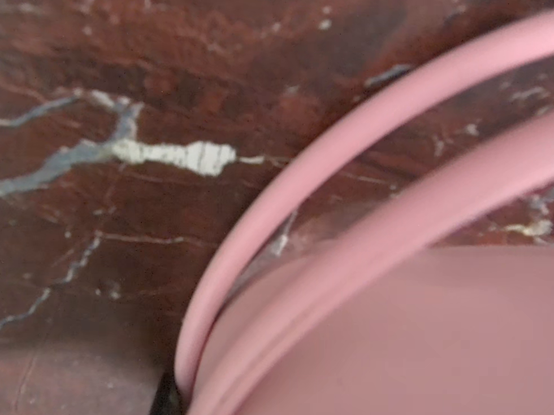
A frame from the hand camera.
Question: Tell me the distance between the camera and the surface at x=68, y=408. [inches] No need to be exact.
Answer: 4 inches

Question: Where along the depth axis is the surface at x=46, y=323, counting from the camera, in inches? No need to be exact.
Answer: 3 inches

Question: Using depth, how far is the surface at x=524, y=18 from the surface at x=120, y=181, in inches? No need to be exact.
Answer: 3 inches

Question: What's the camera's distance to the surface at x=87, y=160, in inches? No need to be exact.
Answer: 2 inches

Question: Is the surface at x=294, y=104 at less than 3.8 inches from the camera?
Answer: yes

Question: Say the depth of the surface at x=524, y=18. [inches] No need to be exact.
Answer: 3 inches

